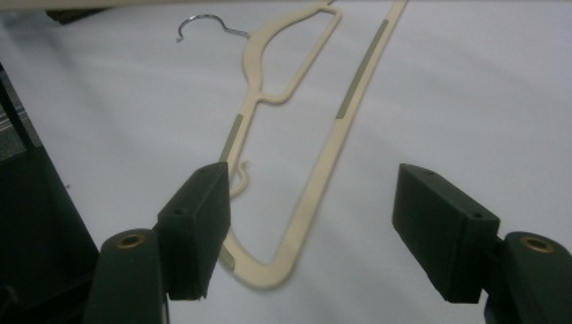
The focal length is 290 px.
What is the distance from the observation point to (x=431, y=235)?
0.081 meters

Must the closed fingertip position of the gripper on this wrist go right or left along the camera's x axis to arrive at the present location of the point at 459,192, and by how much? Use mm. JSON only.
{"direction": "right", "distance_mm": 39}

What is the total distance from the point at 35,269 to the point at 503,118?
1.129 feet

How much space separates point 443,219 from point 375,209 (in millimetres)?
117

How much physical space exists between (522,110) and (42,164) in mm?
377

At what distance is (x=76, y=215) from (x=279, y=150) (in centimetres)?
14.4

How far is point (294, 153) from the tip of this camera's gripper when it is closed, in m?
0.105

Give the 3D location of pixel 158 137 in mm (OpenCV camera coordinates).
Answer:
(-99, -19, 228)

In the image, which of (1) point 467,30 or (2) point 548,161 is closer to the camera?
(2) point 548,161

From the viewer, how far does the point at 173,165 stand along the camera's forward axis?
0.213m

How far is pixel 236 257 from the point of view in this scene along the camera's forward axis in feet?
0.561

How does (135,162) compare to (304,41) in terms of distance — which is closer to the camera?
(135,162)

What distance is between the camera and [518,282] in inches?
2.23

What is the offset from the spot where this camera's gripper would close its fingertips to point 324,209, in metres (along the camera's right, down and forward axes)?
(0.016, 0.025, 0.078)

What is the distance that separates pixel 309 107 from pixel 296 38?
95 mm

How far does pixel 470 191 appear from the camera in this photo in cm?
19.6

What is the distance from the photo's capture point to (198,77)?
265 mm

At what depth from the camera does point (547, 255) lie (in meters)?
0.061

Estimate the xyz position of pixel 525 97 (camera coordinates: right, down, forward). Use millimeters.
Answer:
(200, -53, 243)

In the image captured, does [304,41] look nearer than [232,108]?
No

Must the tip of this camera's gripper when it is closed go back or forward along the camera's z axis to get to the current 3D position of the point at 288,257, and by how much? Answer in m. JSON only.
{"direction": "forward", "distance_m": 0.060}

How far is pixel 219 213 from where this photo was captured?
89 mm

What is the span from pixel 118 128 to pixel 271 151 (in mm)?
127

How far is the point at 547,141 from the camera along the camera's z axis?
0.218 m

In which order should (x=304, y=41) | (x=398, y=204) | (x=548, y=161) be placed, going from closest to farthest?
(x=398, y=204)
(x=548, y=161)
(x=304, y=41)

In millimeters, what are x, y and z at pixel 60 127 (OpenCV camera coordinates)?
(-183, -28, 236)

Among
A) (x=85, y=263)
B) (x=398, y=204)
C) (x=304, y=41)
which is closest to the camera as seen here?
(x=398, y=204)
